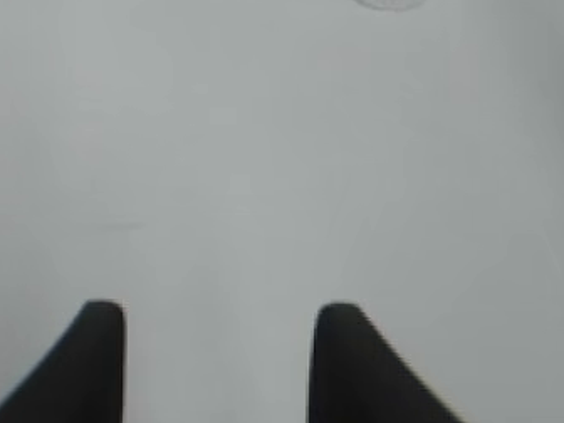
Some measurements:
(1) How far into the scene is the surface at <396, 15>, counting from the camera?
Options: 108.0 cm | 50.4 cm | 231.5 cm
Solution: 50.4 cm
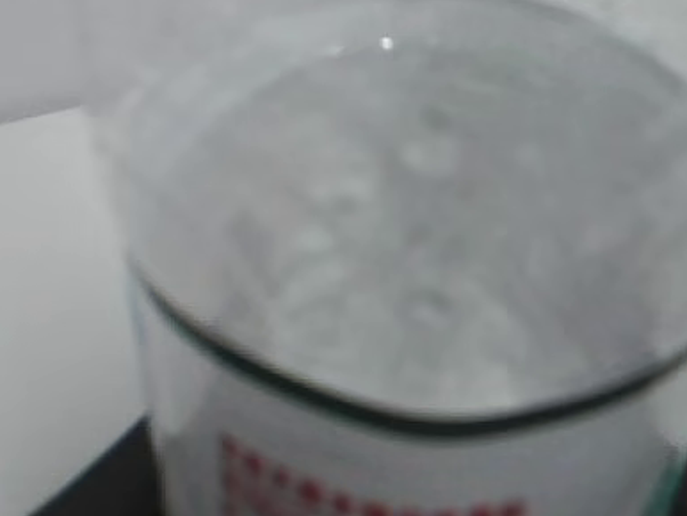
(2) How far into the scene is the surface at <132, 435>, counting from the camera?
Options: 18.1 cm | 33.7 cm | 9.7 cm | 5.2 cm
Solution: 9.7 cm
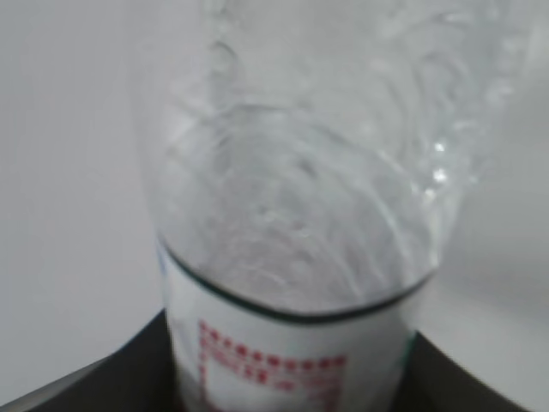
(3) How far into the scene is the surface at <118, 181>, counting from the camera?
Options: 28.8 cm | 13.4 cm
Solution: 28.8 cm
